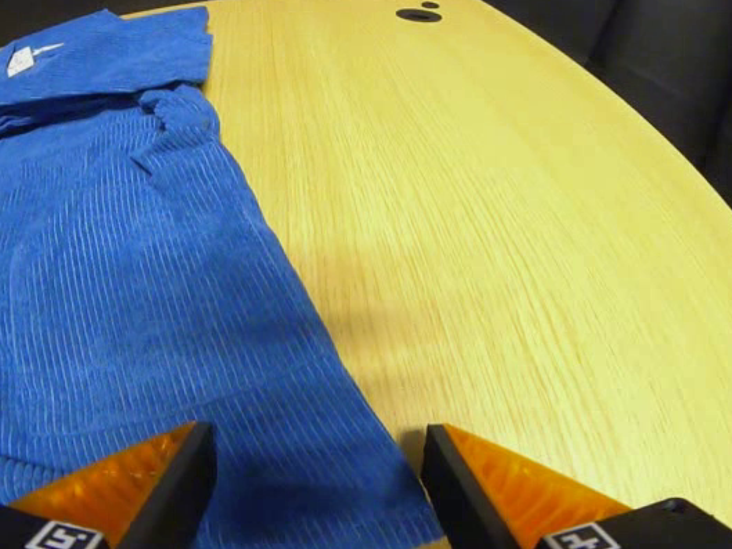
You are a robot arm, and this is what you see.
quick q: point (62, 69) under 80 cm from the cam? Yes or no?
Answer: yes
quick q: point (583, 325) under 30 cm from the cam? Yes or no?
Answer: yes
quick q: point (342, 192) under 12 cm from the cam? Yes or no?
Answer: no
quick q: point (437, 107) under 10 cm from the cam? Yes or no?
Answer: no
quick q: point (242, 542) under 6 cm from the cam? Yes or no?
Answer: no
